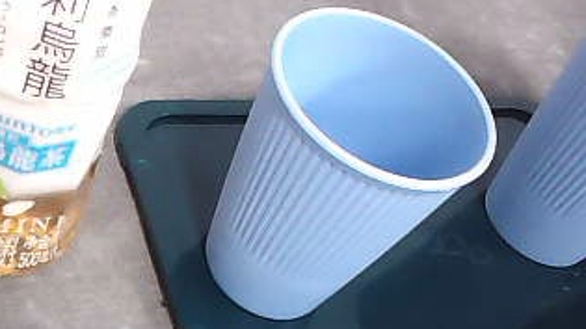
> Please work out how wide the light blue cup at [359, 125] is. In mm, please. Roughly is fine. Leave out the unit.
72
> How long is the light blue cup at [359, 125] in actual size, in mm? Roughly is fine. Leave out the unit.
117
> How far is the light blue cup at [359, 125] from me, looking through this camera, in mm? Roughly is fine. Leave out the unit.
342
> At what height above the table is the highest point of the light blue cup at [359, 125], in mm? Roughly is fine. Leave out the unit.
112
